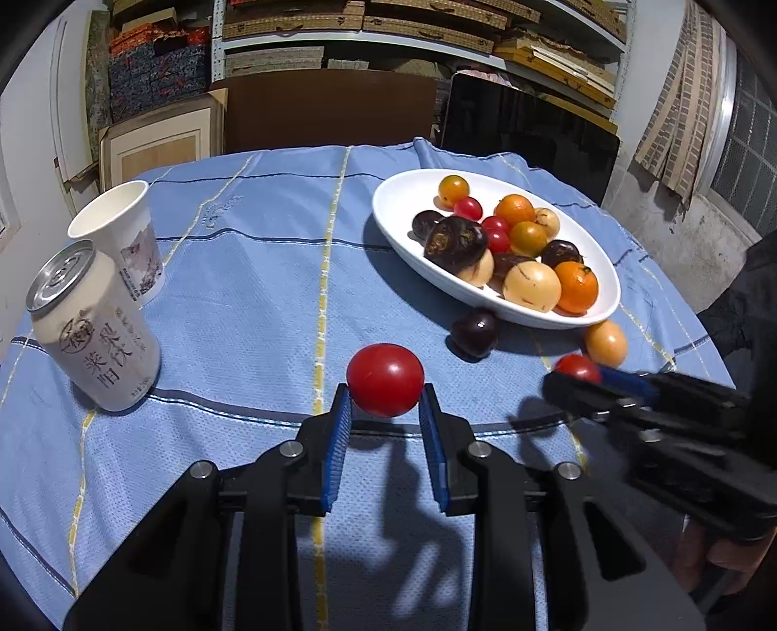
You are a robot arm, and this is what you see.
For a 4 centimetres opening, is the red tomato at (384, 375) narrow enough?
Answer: yes
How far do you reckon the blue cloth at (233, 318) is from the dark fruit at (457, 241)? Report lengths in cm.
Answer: 15.8 centimetres
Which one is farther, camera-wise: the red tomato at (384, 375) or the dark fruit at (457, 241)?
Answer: the dark fruit
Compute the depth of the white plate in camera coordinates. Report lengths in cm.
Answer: 30.0 centimetres
